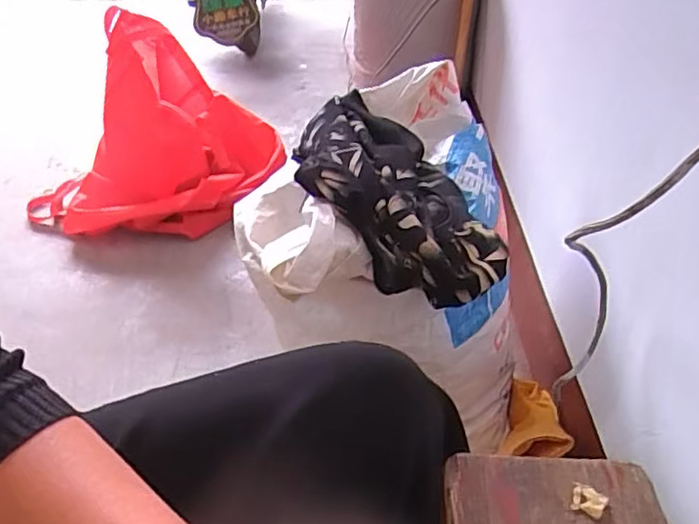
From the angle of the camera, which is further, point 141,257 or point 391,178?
point 141,257

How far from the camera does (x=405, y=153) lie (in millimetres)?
720

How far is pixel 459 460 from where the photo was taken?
1.345 ft

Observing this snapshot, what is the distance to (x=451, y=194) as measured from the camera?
2.226 ft

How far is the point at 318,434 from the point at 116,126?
1162 mm

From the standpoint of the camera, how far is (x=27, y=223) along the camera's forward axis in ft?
4.687

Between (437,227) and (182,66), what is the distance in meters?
0.971

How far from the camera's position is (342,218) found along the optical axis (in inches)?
25.31

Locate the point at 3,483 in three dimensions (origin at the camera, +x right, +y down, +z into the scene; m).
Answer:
(-0.135, 0.087, 0.242)

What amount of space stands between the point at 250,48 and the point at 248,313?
1565 mm

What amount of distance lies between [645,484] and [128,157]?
4.169 ft

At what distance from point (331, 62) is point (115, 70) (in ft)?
3.533

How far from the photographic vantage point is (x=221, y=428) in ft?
1.314

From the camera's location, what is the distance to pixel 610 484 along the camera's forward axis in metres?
0.397

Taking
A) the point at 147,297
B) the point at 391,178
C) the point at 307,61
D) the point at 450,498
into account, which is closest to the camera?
the point at 450,498

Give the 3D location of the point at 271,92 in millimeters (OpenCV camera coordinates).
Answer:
(-263, -572, 2107)

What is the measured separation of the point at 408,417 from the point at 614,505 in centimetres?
14.2

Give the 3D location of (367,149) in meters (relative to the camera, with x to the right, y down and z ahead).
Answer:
(0.021, -0.131, 0.719)

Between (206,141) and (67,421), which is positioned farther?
(206,141)

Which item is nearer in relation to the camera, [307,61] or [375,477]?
[375,477]

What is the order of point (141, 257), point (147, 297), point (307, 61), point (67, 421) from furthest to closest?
1. point (307, 61)
2. point (141, 257)
3. point (147, 297)
4. point (67, 421)

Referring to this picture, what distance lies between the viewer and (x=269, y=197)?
74.8cm

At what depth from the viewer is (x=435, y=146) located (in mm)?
809
